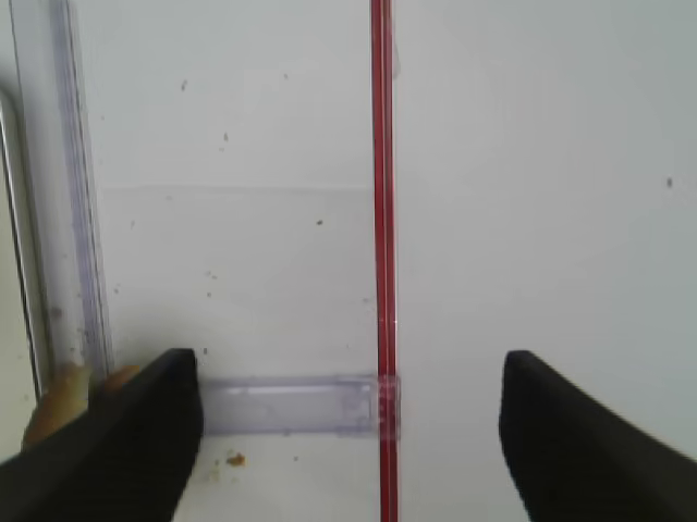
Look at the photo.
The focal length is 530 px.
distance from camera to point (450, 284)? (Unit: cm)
29.8 centimetres
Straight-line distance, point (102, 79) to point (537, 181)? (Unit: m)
0.235 metres
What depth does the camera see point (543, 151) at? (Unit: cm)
28.4 centimetres
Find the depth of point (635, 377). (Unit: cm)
30.8 centimetres
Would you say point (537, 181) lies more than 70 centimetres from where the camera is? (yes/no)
No
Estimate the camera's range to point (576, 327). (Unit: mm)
302 millimetres
